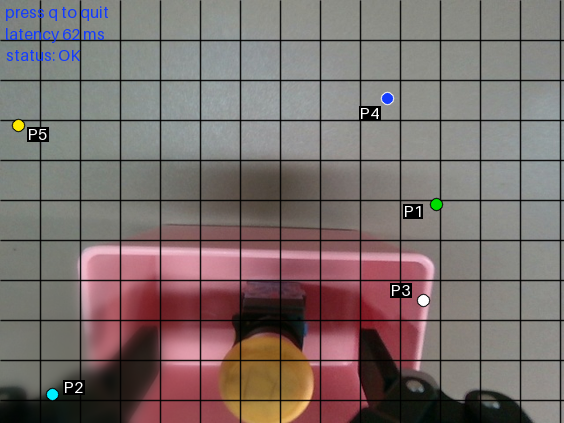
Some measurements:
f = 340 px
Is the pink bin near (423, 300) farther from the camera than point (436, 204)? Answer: no
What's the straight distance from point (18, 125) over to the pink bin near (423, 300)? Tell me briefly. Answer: Straight-line distance, point (18, 125) to the pink bin near (423, 300): 8.9in.
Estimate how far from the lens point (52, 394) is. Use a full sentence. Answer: Point (52, 394) appears at a camera distance of 4.2in.
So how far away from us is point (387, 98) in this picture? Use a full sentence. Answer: In camera coordinates, point (387, 98) has a depth of 7.8in.
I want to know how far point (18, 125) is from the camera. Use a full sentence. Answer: Seen from the camera, point (18, 125) lies at a depth of 7.3in.
